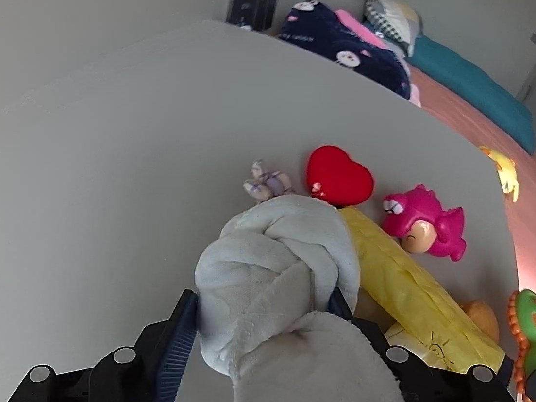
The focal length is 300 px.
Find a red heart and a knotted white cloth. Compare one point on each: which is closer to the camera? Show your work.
Red heart: pixel (339, 176), depth ~ 18.3 cm
Knotted white cloth: pixel (276, 271), depth ~ 10.5 cm
Comparison: 10.5 < 18.3
Closer: knotted white cloth
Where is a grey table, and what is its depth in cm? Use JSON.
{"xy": [67, 164], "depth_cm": 16.8}
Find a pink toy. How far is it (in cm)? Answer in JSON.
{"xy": [427, 223], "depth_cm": 16.2}
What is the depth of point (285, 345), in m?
0.083
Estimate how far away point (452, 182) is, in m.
0.259
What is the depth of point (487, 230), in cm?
23.2
